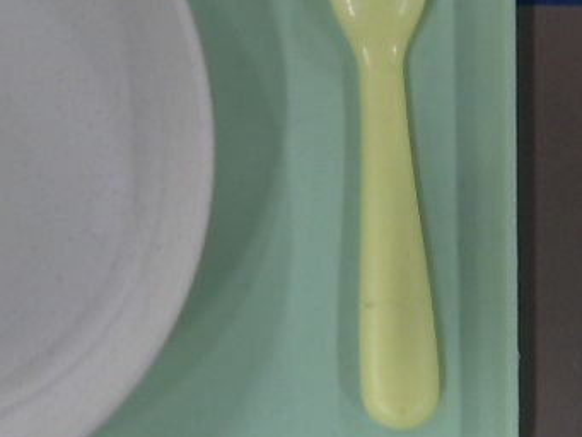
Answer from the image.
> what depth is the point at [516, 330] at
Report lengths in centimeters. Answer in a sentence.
Measured from the camera, the point at [516, 330] is 21 cm away.
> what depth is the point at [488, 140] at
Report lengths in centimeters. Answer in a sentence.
Measured from the camera, the point at [488, 140] is 21 cm away.
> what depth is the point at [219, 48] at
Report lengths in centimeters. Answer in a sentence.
Measured from the camera, the point at [219, 48] is 22 cm away.
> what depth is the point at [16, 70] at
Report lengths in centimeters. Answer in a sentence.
Measured from the camera, the point at [16, 70] is 23 cm away.
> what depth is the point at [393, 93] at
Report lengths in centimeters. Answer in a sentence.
Measured from the camera, the point at [393, 93] is 21 cm away.
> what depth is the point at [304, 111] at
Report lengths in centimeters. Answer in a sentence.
Measured from the camera, the point at [304, 111] is 22 cm away.
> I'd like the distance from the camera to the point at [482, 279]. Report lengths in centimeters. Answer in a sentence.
The z-distance from the camera to the point at [482, 279] is 22 cm.
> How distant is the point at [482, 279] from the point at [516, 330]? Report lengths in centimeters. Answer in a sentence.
A straight line from the point at [516, 330] to the point at [482, 279] would be 2 cm long.
